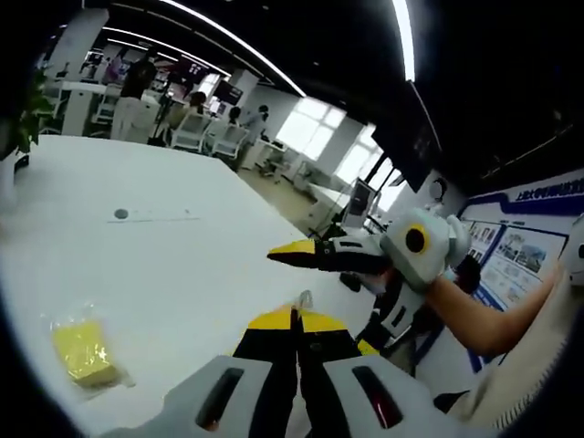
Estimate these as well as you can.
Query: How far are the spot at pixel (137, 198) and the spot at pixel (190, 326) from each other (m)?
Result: about 0.40 metres
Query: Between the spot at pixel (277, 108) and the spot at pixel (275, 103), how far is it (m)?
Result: about 0.24 metres
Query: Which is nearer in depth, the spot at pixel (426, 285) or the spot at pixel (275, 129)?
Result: the spot at pixel (426, 285)
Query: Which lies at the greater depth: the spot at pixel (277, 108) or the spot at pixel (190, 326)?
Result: the spot at pixel (277, 108)
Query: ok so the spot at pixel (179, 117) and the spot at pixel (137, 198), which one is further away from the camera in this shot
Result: the spot at pixel (179, 117)
